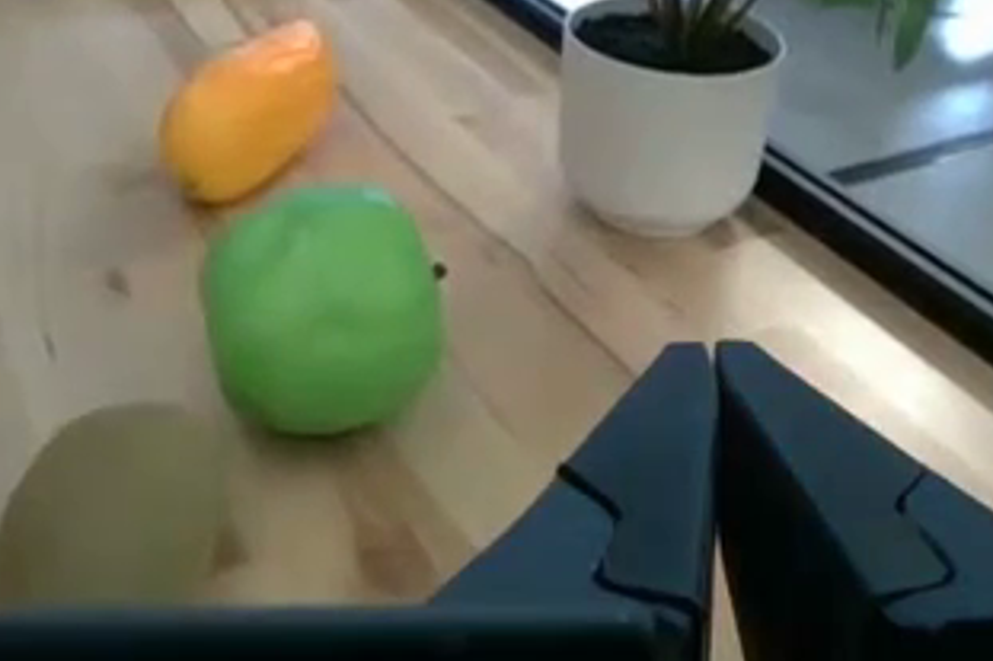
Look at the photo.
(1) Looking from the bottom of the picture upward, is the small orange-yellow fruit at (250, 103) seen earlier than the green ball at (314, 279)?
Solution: no
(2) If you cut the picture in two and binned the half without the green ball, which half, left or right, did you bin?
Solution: right
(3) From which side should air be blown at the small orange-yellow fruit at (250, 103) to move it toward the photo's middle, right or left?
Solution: left
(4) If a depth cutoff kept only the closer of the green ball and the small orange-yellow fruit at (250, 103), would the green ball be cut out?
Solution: no
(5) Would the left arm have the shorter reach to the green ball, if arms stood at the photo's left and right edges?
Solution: yes
